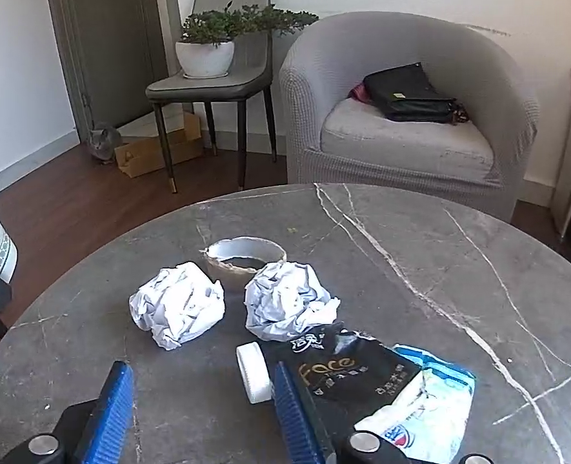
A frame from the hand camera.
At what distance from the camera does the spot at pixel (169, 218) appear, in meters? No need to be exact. 0.3
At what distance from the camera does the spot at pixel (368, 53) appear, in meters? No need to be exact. 1.3
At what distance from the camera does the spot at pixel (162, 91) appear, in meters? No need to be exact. 1.3
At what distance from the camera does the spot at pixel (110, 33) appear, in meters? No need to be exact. 2.2
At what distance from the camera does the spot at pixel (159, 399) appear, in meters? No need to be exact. 0.2
